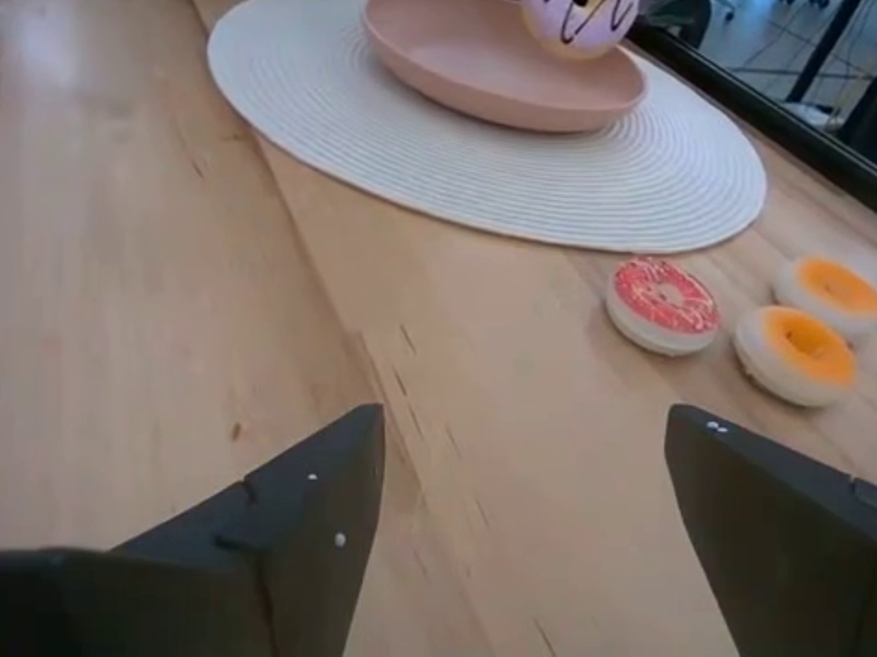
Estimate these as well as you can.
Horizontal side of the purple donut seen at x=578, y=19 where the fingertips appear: left
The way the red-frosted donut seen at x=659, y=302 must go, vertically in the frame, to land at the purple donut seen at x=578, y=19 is up.
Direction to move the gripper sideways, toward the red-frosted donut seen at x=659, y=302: right.
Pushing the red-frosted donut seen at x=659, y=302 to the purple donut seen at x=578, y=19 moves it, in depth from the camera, farther
